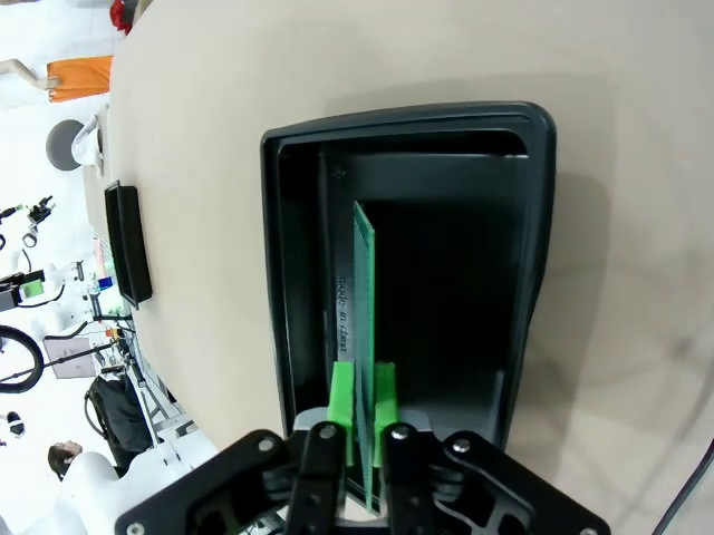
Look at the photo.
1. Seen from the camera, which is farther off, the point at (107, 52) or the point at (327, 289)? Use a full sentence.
Seen from the camera, of the point at (107, 52) and the point at (327, 289) the further one is the point at (107, 52).
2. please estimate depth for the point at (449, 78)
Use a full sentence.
Measured from the camera, the point at (449, 78) is 138 mm away.
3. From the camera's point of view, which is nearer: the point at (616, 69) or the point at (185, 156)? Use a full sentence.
Between the point at (616, 69) and the point at (185, 156), the one closer to the camera is the point at (616, 69).
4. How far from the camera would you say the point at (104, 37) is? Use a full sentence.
The estimated depth of the point at (104, 37) from the camera is 2316 mm.
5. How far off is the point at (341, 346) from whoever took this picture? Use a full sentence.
The distance from the camera to the point at (341, 346) is 220 mm.
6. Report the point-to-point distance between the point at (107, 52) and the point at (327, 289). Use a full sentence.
The direct distance between the point at (107, 52) and the point at (327, 289) works out to 3443 mm.
